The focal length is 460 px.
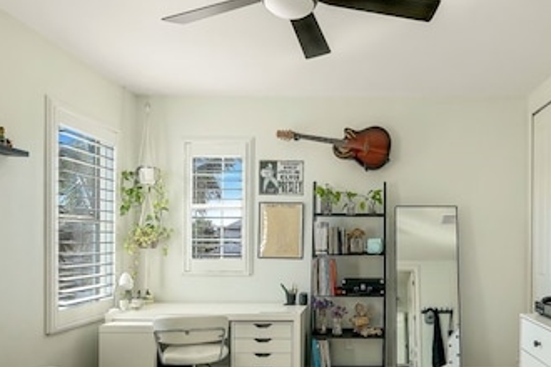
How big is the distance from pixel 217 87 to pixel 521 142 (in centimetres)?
278

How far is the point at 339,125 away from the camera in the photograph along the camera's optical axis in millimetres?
4275

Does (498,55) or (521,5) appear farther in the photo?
(498,55)

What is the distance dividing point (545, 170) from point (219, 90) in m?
2.92

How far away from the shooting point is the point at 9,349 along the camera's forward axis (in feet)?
9.92

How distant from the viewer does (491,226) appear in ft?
12.7

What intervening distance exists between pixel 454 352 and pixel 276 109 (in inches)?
107

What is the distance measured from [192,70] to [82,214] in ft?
4.58

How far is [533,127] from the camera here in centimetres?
378

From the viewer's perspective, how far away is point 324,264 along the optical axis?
3891mm

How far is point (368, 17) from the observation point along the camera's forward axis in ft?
9.02

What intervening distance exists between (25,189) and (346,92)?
2529 millimetres

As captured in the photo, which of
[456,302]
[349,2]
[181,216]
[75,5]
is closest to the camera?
[349,2]

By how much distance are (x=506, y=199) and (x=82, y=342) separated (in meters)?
3.71

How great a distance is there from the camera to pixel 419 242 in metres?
3.88

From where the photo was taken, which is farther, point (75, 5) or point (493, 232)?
point (493, 232)

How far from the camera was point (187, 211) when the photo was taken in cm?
447

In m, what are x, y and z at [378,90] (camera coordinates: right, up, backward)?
(0.94, 0.81, -4.07)

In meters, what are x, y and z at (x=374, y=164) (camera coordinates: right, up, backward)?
(0.92, 0.17, -4.06)

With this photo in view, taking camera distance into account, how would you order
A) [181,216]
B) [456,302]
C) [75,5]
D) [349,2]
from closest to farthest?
1. [349,2]
2. [75,5]
3. [456,302]
4. [181,216]

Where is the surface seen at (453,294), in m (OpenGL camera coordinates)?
(1.56, -0.97, -3.69)

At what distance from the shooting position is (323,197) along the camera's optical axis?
4.09 m

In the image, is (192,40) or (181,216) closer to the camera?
(192,40)
